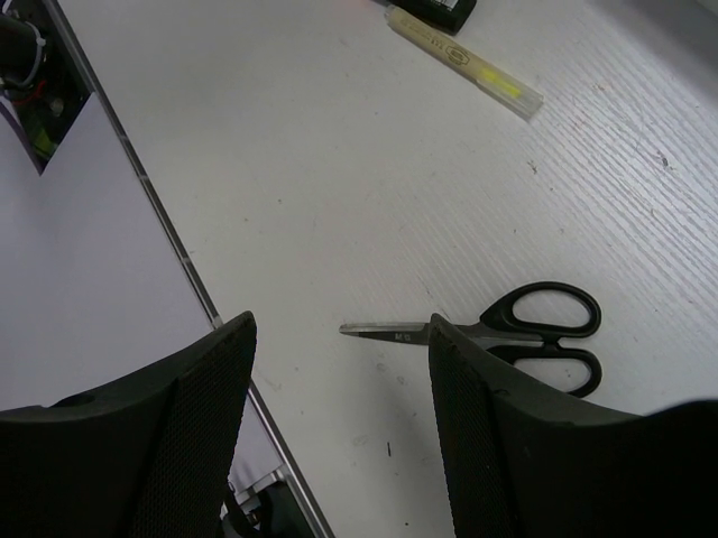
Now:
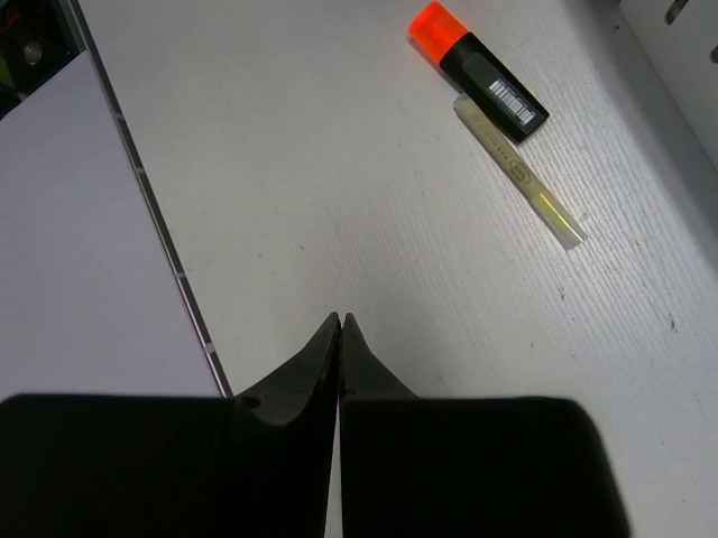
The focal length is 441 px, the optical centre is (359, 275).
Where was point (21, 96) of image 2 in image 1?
[55, 146]
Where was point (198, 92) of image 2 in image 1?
[178, 94]
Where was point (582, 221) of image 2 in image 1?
[536, 85]
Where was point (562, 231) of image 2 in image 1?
[516, 101]
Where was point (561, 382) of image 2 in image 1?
[555, 262]
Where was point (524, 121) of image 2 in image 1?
[451, 6]
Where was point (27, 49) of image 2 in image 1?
[53, 105]
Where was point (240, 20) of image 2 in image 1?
[202, 22]
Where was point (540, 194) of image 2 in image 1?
[482, 70]
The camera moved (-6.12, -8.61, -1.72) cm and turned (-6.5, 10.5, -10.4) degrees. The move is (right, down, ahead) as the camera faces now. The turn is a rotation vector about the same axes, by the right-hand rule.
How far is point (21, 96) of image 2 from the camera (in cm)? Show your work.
Same point in image 1: (55, 146)
Lens distortion: small
Corrected for the turn = (55, 146) rotated by (6.5, -10.5, 10.4) degrees = (-63, -11)
Parallax in y = -11 - 96 = -107 px
Pixels from centre = -11 - 275 = -286 px
Depth = (focal length * move down - pixels from centre * move ahead) / parallax = (441 * (-8.61) - (-286) * (-1.72)) / (-107) = (-3797.01 - 491.92) / (-107) = -4288.93 / (-107) = 40.1 cm
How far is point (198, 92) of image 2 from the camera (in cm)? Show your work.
Same point in image 1: (178, 94)
Lens distortion: small
Corrected for the turn = (178, 94) rotated by (6.5, -10.5, 10.4) degrees = (108, -32)
Parallax in y = -32 - 92 = -124 px
Pixels from centre = -32 - 275 = -307 px
Depth = (focal length * move down - pixels from centre * move ahead) / parallax = (441 * (-8.61) - (-307) * (-1.72)) / (-124) = (-3797.01 - 528.04) / (-124) = -4325.05 / (-124) = 34.9 cm
